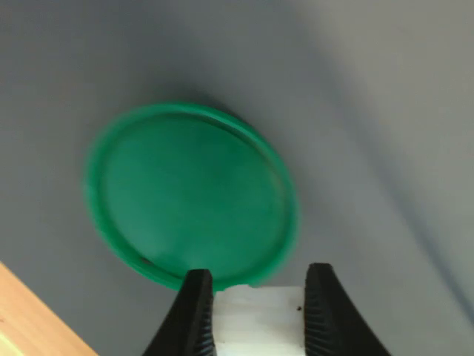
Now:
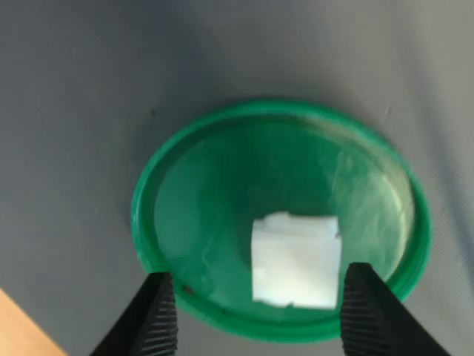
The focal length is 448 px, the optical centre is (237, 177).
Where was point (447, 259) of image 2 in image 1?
[311, 205]
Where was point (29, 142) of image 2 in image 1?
[11, 159]
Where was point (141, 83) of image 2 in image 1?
[71, 107]
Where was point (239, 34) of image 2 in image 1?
[124, 64]
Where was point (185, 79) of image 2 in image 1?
[99, 100]
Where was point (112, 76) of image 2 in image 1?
[53, 105]
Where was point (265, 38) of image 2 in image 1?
[140, 64]
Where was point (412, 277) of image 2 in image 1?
[290, 222]
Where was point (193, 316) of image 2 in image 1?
[147, 278]
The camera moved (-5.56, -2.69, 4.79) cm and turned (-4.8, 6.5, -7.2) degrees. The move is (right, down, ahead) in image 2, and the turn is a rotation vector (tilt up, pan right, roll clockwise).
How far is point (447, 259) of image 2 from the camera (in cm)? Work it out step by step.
Match in image 1: (311, 205)
Lens distortion: small
With the camera's turn undone = (311, 205) rotated by (4.8, -6.5, 7.2) degrees = (258, 173)
Shift in x = 258 - 447 = -189 px
Pixels from centre = 258 - 237 = 21 px
Depth = (focal length * move right - pixels from centre * move ahead) / shift = (448 * (-5.56) - 21 * 4.79) / (-189) = (-2490.88 - 100.59) / (-189) = -2591.47 / (-189) = 13.7 cm
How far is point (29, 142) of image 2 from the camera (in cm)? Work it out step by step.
Match in image 1: (11, 159)
Lens distortion: small
With the camera's turn undone = (11, 159) rotated by (4.8, -6.5, 7.2) degrees = (-53, 85)
Shift in x = -53 - 29 = -82 px
Pixels from centre = -53 - 237 = -290 px
Depth = (focal length * move right - pixels from centre * move ahead) / shift = (448 * (-5.56) - (-290) * 4.79) / (-82) = (-2490.88 - (-1389.1)) / (-82) = -1101.78 / (-82) = 13.4 cm
